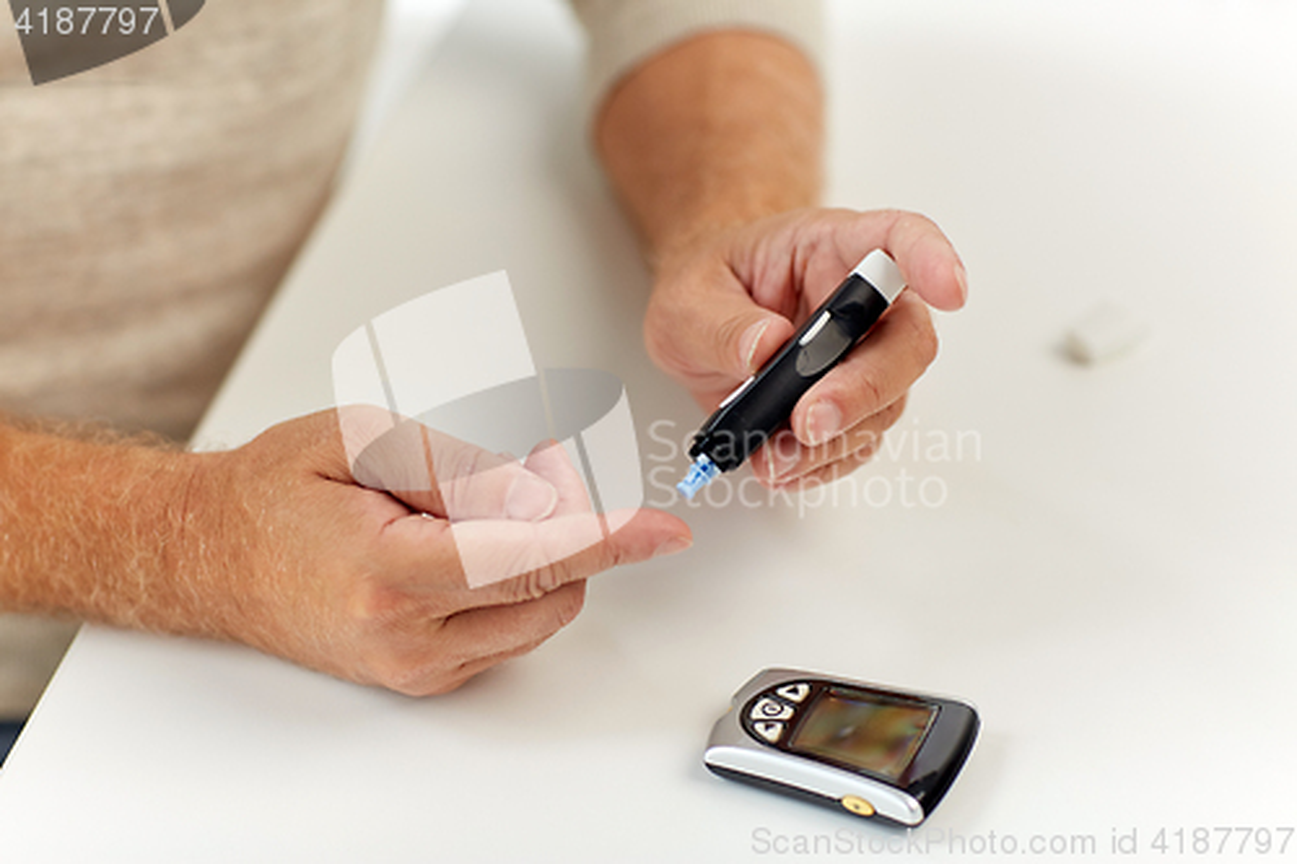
Input: wondering how long the lancing device is
[cm] Leave out the unit.
Output: 10.4
Input: What's the z-distance of the glucometer @ (844, 743) from the camera, in cm? Leave out the unit.
Output: 50.9
Input: Planning a pinch grasp on the lancing device: how wide is it, in cm? Leave out the unit.
Output: 1.5
